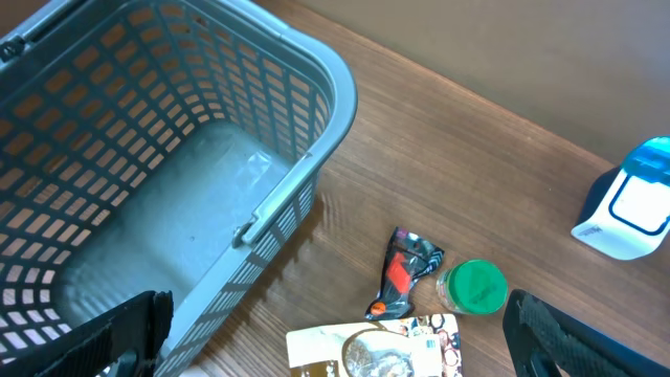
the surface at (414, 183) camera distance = 55.8 cm.
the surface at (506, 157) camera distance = 57.4 cm.
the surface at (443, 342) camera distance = 45.1 cm.
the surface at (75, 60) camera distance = 35.5 cm.
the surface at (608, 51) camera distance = 45.4 cm.
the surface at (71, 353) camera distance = 6.3 cm.
